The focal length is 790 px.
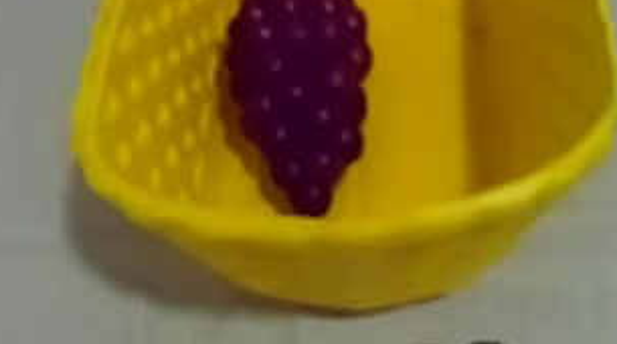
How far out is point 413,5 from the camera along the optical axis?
0.411 meters

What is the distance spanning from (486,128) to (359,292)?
119 millimetres

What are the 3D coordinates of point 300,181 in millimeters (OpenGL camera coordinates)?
(-3, -4, -348)

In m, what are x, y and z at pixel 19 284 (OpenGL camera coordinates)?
(-0.146, -0.054, -0.371)

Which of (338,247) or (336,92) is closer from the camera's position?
(338,247)

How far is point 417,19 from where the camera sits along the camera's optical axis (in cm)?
40.6

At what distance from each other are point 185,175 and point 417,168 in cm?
10.8

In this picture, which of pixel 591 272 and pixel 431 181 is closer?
pixel 591 272

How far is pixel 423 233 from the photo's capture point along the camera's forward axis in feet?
0.771

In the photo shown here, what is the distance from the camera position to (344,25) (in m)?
0.352

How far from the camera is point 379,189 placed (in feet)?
1.194

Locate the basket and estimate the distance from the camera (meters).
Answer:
[367, 264], 0.257 meters

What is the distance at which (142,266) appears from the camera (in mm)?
365

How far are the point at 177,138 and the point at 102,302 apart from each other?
8.5cm

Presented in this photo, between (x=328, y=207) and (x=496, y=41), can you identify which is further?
(x=496, y=41)

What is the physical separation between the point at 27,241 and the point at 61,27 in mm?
135

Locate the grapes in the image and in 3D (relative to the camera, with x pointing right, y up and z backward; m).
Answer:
[298,71], at (-0.005, 0.044, -0.345)

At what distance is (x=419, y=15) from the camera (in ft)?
1.338

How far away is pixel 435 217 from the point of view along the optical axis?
0.762ft
